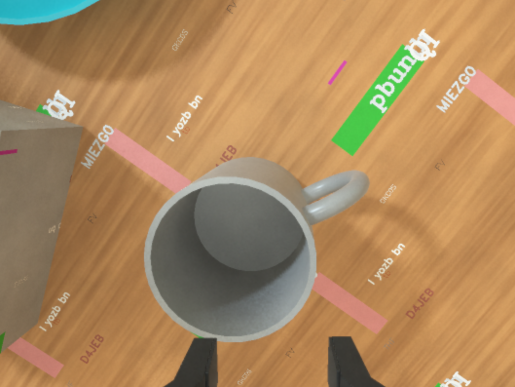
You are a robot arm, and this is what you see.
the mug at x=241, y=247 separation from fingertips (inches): 5.1
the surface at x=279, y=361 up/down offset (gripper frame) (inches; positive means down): +3.2
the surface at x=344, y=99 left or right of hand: right
